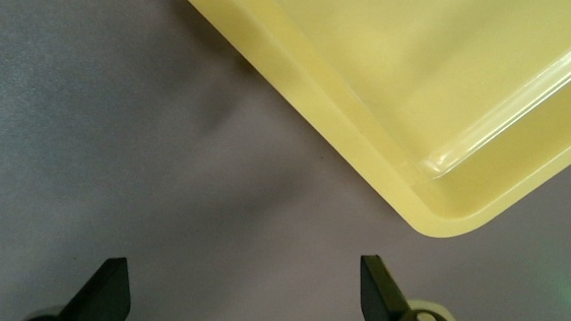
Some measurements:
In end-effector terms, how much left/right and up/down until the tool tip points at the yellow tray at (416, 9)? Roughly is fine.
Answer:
Right 8 cm and up 11 cm.
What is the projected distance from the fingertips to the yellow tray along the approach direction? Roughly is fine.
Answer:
Approximately 4 cm.
